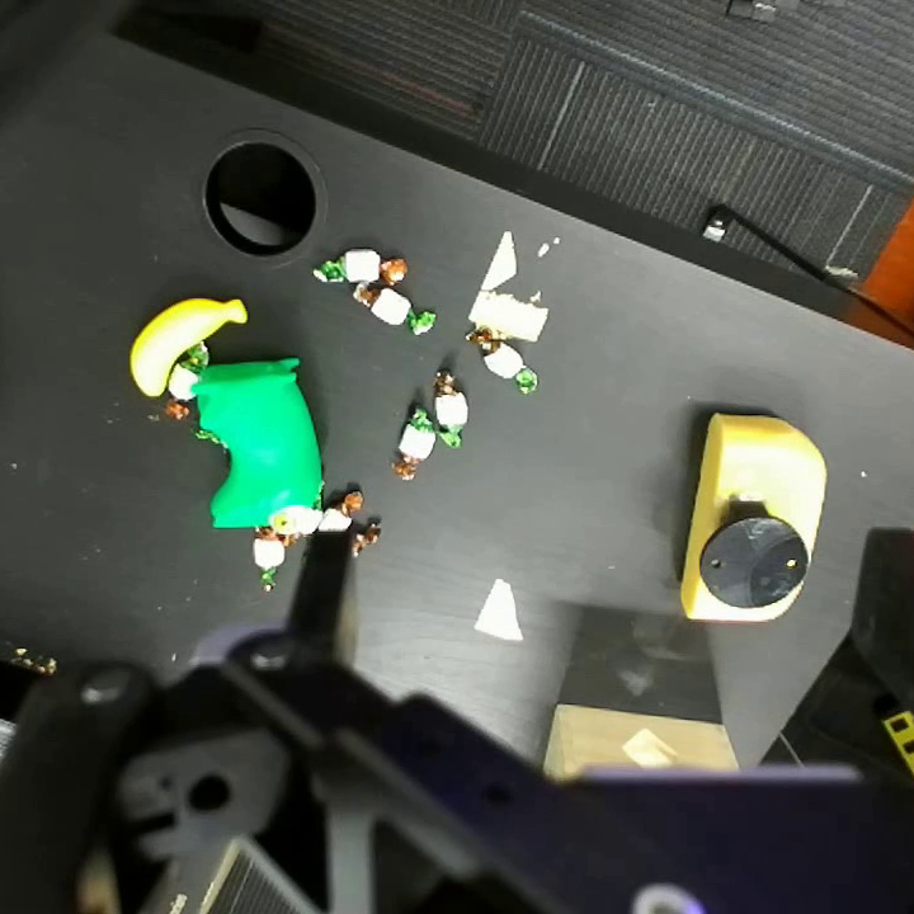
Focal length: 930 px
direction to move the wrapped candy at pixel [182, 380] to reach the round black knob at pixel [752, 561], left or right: right
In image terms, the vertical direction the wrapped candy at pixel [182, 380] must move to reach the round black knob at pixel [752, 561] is down.
